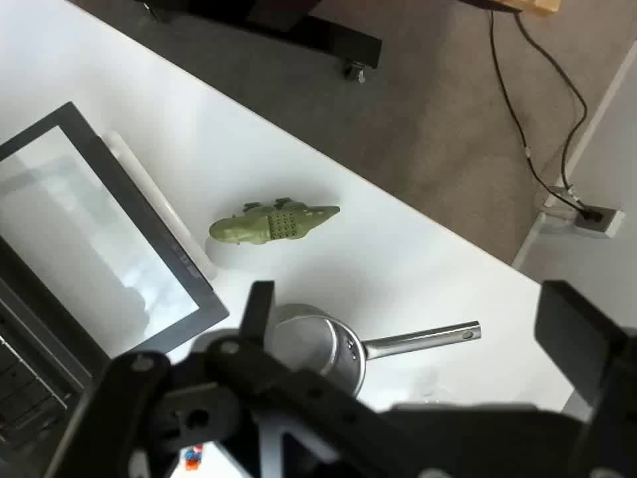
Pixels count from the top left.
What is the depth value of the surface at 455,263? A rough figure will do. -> about 71 cm
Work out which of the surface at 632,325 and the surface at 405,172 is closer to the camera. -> the surface at 632,325
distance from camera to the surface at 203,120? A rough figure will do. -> about 57 cm
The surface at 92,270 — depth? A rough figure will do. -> about 53 cm
